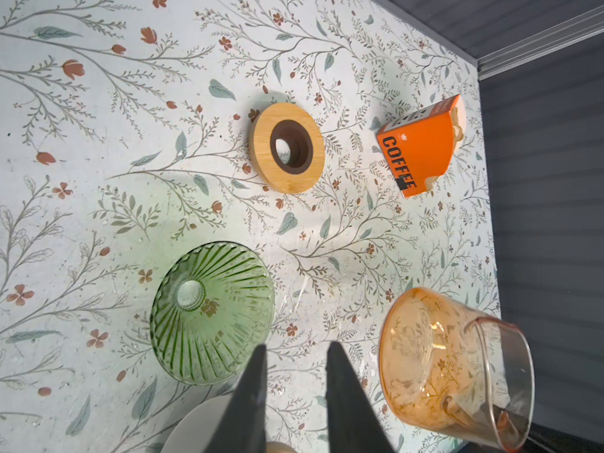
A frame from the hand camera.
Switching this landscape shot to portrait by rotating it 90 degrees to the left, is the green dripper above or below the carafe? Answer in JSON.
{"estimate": "below"}
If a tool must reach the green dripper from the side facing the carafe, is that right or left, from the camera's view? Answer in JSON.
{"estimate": "right"}
